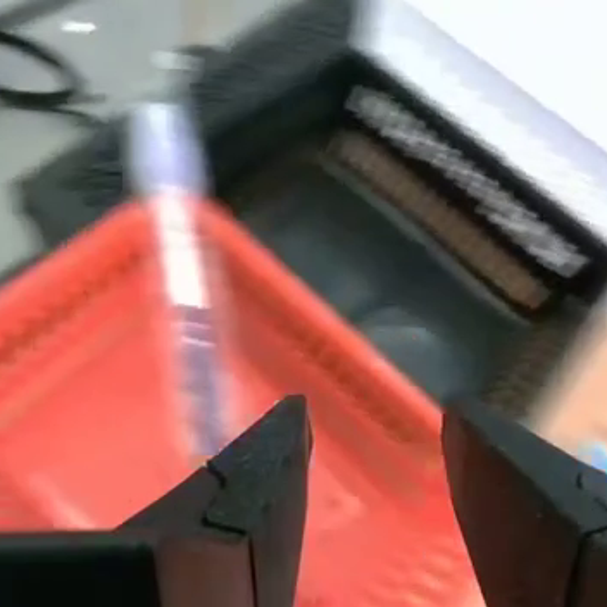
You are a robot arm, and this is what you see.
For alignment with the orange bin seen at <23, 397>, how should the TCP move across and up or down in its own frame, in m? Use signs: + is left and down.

(+0.110, +0.034)

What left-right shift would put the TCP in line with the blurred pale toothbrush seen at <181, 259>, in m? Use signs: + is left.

+0.053

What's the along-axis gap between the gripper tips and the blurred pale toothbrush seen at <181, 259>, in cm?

7.1

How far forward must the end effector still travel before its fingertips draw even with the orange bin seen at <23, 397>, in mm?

69

